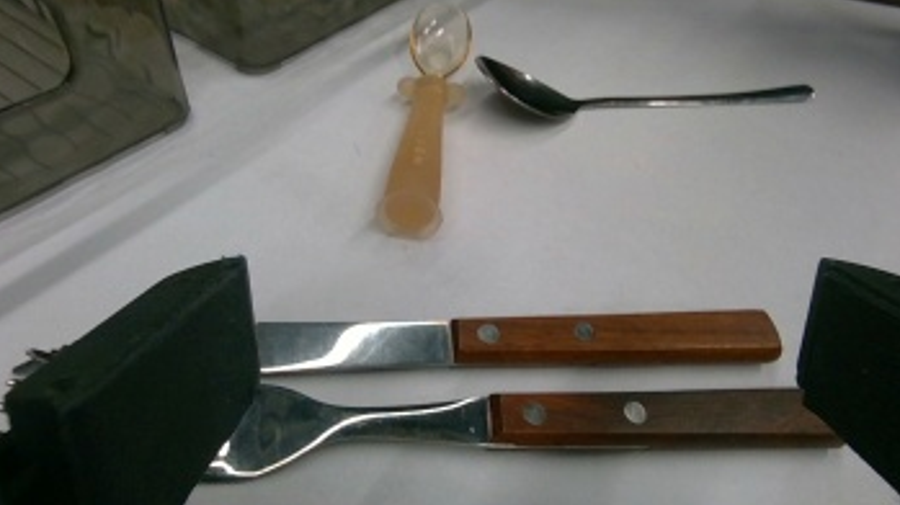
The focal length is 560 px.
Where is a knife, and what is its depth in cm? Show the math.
Pixel: (710, 336)
Endpoints: (517, 318), (518, 364)
Size in pixels = √((518 - 517)² + (364 - 318)²) = 46 px
Real size ≈ 1.3 cm
Depth = focal length · real size / size in pixels = 560 · 1.3 / 46 = 15.8 cm
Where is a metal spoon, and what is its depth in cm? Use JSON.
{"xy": [527, 91], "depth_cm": 23.6}
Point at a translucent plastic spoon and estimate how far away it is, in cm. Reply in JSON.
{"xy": [411, 217], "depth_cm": 18.3}
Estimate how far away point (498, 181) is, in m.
0.210
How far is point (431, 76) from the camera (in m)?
0.232
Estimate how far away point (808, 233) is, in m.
0.217
